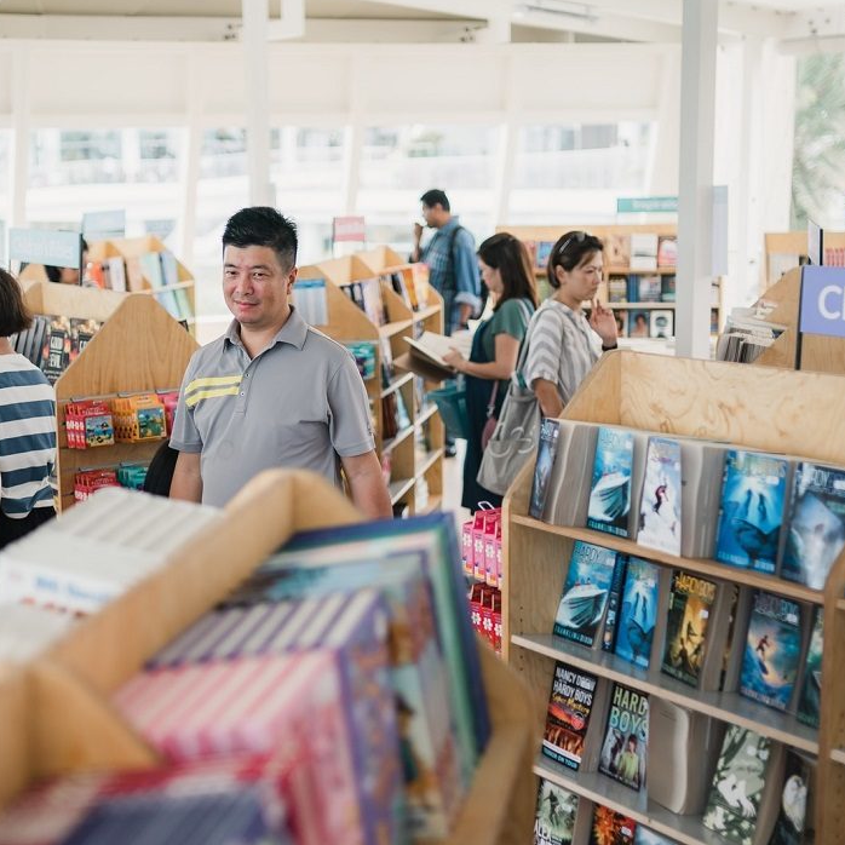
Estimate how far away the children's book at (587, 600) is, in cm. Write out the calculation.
Edges: (601, 546), (573, 642)
Real size ~ 25.9 cm
Size in pixels = sqrt((601 - 573)**2 + (642 - 546)**2) = 100 px
Focal length ~ 1340 px
Depth = focal length * real size / size in pixels = 1340 * 25.9 / 100 = 347.1 cm
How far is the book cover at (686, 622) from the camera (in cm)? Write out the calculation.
Edges: (695, 576), (677, 680)
Real size ~ 25.4 cm
Size in pixels = sqrt((695 - 677)**2 + (680 - 576)**2) = 106 px
Depth = focal length * real size / size in pixels = 1340 * 25.4 / 106 = 321.1 cm
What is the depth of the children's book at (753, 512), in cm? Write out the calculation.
Edges: (761, 452), (744, 569)
Real size ~ 26.9 cm
Size in pixels = sqrt((761 - 744)**2 + (569 - 452)**2) = 118 px
Depth = focal length * real size / size in pixels = 1340 * 26.9 / 118 = 305.5 cm
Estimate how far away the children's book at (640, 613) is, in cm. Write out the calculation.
Edges: (645, 560), (630, 664)
Real size ~ 26.1 cm
Size in pixels = sqrt((645 - 630)**2 + (664 - 560)**2) = 105 px
Depth = focal length * real size / size in pixels = 1340 * 26.1 / 105 = 333.1 cm
